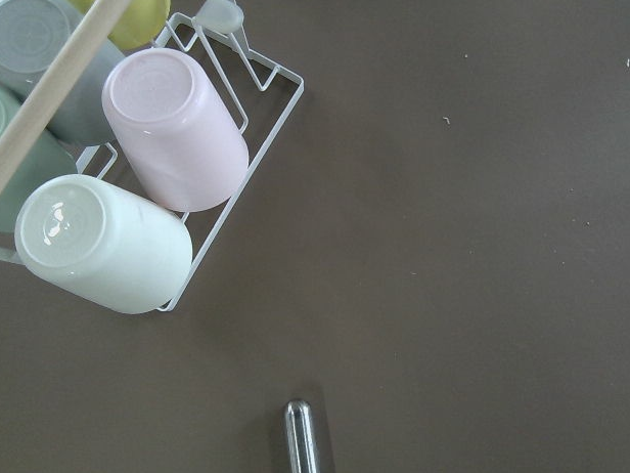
Input: Which is further into the scene, the surface at [16, 382] or the surface at [144, 61]?
Output: The surface at [16, 382]
Input: Please determine whether the surface at [503, 208] is closer to the camera than the surface at [64, 274].
Output: No
Input: Depth estimate for the surface at [172, 405], please.
Output: 0.380 meters
